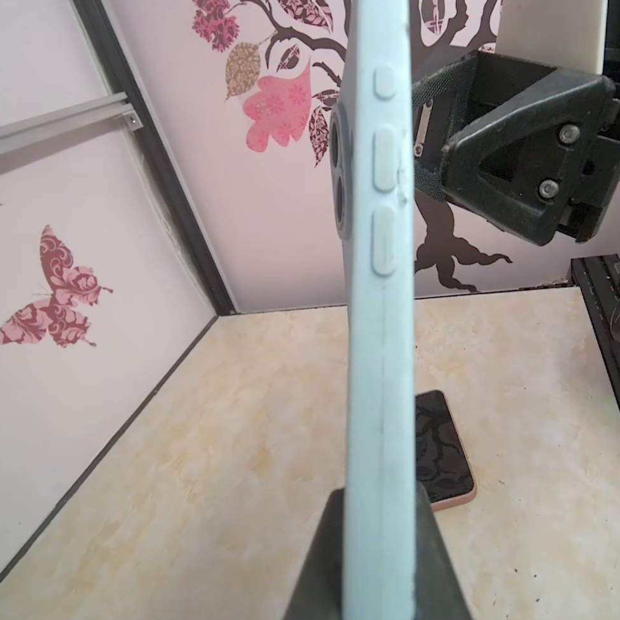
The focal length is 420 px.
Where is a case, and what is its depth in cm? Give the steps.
Location: (379, 304)
Edges: (348, 312), (413, 311)
Apparent span = sqrt((413 - 348)^2 + (312 - 311)^2) = 65 px
Actual span: about 1.0 cm
Depth = focal length * actual span / apparent span = 420 * 1.0 / 65 = 6.5 cm
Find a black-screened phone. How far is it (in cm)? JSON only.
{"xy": [442, 454], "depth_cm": 47.6}
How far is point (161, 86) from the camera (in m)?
0.768
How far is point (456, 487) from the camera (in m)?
0.439
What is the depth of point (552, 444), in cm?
46.3
